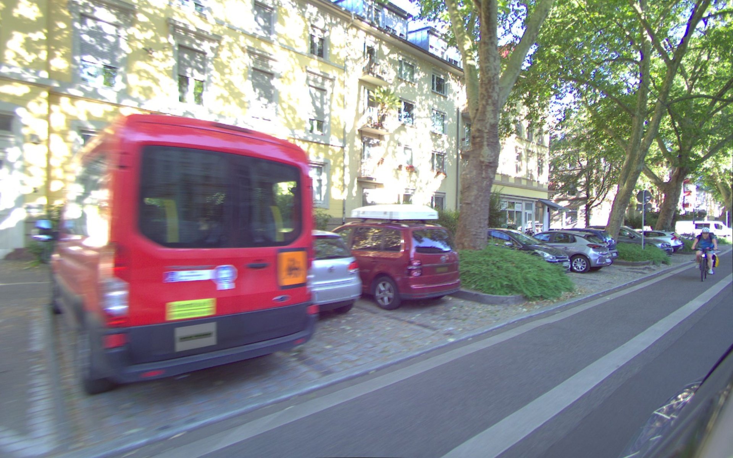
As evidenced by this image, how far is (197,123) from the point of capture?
10.8ft

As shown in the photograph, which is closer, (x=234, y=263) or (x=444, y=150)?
(x=234, y=263)

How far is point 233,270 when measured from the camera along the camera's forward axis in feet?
11.3

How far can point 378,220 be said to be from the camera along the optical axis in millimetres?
7975

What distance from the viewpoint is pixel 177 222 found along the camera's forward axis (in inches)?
124

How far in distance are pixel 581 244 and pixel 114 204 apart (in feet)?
47.3

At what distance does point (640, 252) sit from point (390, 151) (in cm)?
1354

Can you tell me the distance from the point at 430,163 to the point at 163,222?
23967mm

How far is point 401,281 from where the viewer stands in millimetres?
7010

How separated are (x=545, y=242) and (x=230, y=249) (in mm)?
11844

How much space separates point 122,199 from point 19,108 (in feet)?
41.1

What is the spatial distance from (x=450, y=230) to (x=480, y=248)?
278cm

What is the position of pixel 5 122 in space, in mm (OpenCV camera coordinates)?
(-11780, -3262, 12557)

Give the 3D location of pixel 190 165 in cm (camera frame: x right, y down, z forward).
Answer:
(-146, -48, 325)

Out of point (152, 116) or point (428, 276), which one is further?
point (428, 276)

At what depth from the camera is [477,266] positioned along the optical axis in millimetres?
8968

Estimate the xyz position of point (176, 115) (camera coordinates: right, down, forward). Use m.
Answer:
(-1.59, -0.90, 3.25)

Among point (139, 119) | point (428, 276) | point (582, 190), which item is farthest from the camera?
point (582, 190)

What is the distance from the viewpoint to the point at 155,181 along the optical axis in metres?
3.10

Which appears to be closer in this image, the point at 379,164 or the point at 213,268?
the point at 213,268

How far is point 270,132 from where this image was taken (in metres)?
3.88

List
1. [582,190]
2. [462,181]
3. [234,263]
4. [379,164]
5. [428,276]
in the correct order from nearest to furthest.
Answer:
[234,263] < [428,276] < [462,181] < [379,164] < [582,190]

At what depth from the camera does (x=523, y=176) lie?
3477 centimetres
